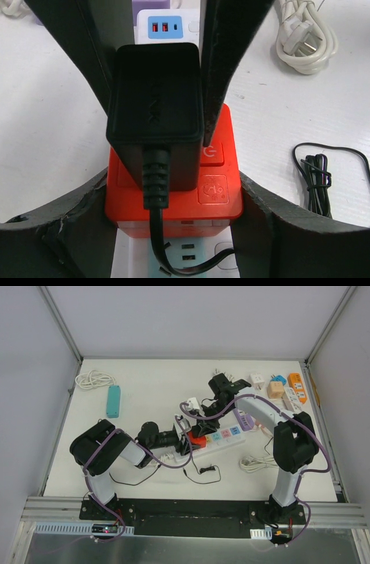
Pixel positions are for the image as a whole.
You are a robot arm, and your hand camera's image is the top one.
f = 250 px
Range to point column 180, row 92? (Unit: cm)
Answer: 7.9
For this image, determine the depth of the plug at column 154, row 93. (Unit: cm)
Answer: 7.9
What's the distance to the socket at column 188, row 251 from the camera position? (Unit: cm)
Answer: 15.9
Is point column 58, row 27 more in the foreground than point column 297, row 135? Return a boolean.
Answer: true
